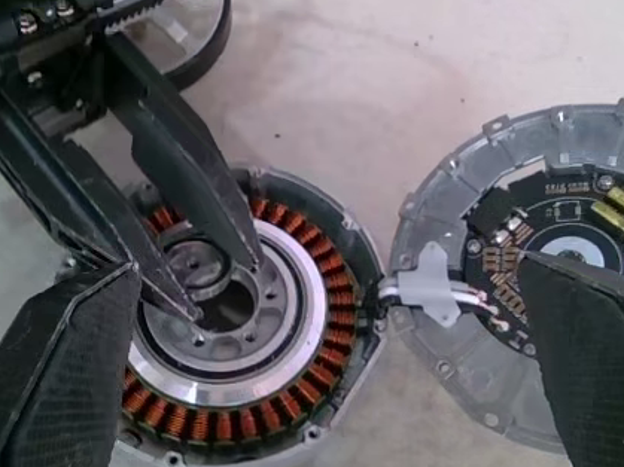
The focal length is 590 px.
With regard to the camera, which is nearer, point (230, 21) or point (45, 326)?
point (45, 326)

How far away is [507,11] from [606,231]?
171 millimetres

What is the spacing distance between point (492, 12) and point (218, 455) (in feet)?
0.742

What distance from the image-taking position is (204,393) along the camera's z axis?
14.8cm

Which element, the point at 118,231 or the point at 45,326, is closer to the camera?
the point at 45,326

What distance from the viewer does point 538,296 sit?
0.317 ft

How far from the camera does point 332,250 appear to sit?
16.7cm

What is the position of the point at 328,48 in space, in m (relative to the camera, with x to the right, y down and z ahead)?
(0.007, -0.079, 0.249)

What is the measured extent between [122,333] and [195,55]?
157 mm

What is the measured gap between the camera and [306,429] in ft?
0.486

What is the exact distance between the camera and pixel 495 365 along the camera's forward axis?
0.454 feet

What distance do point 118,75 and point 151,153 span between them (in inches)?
0.88

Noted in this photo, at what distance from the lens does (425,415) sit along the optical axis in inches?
6.76

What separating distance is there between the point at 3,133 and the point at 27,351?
0.086 metres

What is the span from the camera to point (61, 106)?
0.157 metres

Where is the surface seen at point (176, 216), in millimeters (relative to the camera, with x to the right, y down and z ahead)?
(-39, -5, 169)

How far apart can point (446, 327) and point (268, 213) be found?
0.199ft

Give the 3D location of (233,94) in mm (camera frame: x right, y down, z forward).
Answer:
(-31, -55, 231)

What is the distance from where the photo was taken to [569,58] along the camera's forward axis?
0.260 metres

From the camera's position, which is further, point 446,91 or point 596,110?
point 446,91

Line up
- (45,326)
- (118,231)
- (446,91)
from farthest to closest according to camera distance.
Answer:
1. (446,91)
2. (118,231)
3. (45,326)

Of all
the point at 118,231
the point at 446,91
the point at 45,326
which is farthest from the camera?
the point at 446,91

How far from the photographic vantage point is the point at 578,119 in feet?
0.461
